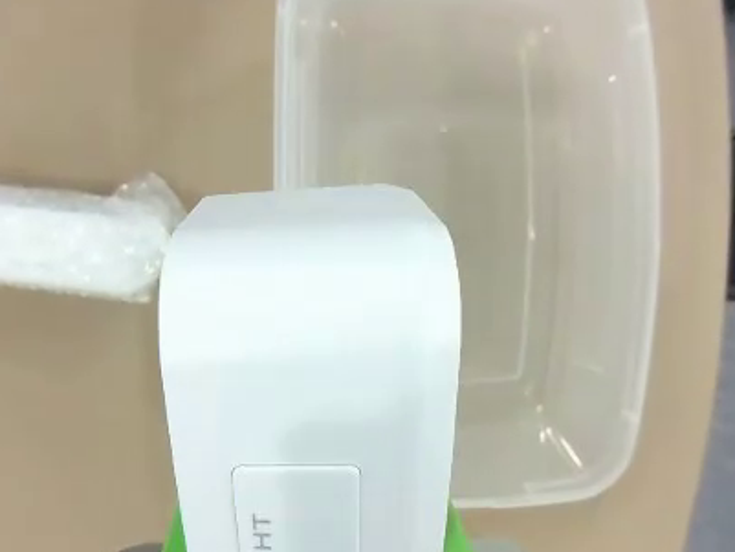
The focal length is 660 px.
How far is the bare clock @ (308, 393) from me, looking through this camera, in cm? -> 9.4 cm
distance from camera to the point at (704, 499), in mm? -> 1488 mm
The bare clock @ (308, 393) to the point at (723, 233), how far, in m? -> 0.469 m
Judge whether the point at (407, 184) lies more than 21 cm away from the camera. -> Yes
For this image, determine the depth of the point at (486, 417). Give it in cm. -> 47.1 cm
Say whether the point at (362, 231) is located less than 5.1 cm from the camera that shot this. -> No
